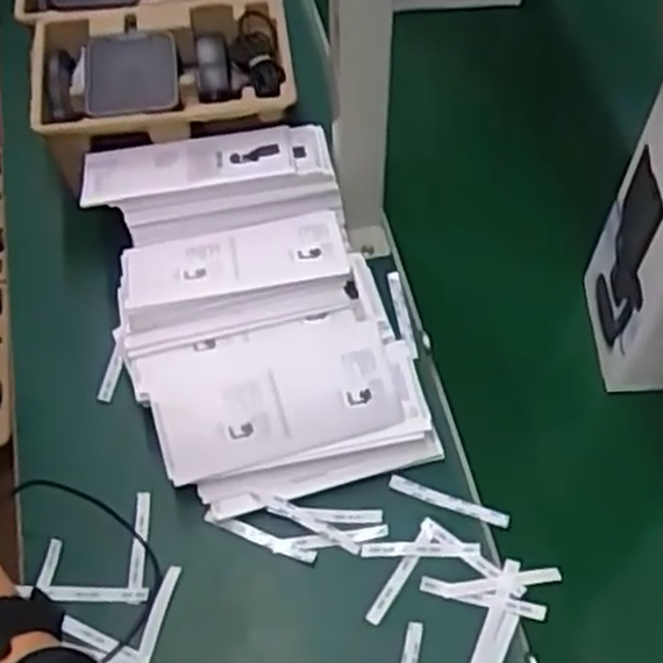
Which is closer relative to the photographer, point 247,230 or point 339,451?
point 339,451

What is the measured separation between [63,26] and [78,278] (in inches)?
9.19

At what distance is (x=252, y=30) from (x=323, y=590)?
0.504 m

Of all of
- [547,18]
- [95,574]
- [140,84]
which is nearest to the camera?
[95,574]

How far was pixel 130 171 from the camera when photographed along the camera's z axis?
76.3 cm

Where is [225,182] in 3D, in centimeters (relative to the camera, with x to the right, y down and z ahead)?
(-9.0, -12.5, 74.7)

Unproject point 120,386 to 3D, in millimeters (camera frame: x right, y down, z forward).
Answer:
(-175, 46, 720)

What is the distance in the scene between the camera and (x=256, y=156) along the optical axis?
76.4 centimetres

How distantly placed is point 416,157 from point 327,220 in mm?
417

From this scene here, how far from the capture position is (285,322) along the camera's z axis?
0.701 m

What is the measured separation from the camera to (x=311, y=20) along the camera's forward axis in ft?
3.084

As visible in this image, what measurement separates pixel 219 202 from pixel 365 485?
0.266m

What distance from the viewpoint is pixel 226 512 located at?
2.165 feet

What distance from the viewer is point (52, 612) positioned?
1.280 ft

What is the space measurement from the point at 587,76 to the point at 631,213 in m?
0.399

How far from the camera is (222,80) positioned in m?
0.808

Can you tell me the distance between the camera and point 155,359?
0.690 m

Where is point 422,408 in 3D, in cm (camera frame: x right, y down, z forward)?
(7.1, 6.0, 68.3)

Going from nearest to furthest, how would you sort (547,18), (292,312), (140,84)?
1. (292,312)
2. (140,84)
3. (547,18)

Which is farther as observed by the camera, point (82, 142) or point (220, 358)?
point (82, 142)

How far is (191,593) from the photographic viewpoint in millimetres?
634

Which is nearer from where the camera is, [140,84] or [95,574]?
[95,574]

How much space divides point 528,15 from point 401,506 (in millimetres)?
596
